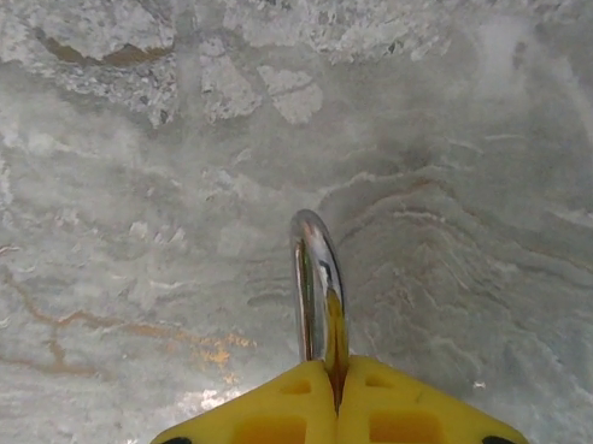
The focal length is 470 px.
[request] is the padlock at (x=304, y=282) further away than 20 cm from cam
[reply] nope
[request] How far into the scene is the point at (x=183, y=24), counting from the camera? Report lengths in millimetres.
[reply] 114 mm
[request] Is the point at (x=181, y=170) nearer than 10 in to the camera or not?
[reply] yep
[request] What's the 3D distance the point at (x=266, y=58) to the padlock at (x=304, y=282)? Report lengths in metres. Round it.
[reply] 0.05 m
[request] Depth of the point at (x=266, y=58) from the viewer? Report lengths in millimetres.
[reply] 110 mm
